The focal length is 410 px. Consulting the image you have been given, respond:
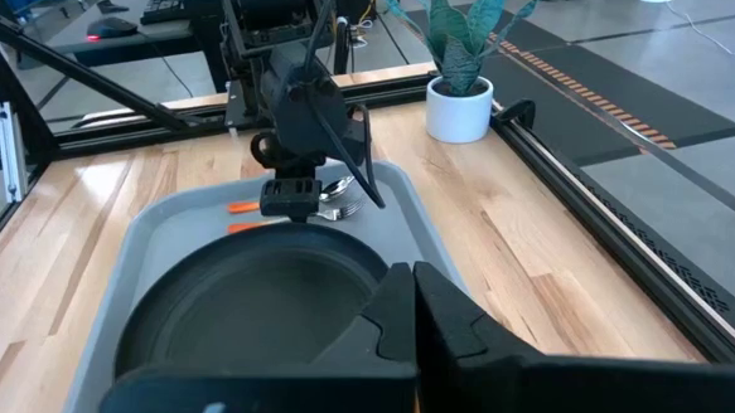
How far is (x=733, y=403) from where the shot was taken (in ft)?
0.116

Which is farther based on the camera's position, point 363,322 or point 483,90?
point 483,90

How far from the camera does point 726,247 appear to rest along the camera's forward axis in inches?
65.08

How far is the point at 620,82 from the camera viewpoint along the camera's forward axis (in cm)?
291.5

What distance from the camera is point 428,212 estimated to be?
511 mm

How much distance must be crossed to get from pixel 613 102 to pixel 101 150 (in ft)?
9.607

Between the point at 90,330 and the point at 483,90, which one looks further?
the point at 483,90

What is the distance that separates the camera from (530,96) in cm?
284.6

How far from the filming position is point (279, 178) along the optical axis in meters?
0.411

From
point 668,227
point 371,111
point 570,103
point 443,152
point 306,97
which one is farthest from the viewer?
point 570,103

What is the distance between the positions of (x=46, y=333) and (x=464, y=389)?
49.4 centimetres

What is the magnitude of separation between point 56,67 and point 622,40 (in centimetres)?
414.2

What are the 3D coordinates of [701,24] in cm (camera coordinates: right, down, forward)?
(297.2, -162.2, 367.0)

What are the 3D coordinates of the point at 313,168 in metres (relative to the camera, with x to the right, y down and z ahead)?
(-0.055, -0.039, 0.419)

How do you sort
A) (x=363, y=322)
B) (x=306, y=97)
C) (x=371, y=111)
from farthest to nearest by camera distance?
(x=371, y=111) > (x=306, y=97) > (x=363, y=322)

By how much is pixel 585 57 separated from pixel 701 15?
61.43 inches

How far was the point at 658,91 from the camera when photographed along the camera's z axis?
276.9 centimetres

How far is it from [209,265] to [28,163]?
48.1 centimetres

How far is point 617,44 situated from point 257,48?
4.025 m

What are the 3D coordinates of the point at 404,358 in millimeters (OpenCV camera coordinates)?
(5, 23, 61)

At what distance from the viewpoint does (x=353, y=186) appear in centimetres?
56.0

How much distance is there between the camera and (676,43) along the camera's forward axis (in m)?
3.399

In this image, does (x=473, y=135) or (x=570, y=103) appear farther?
(x=570, y=103)
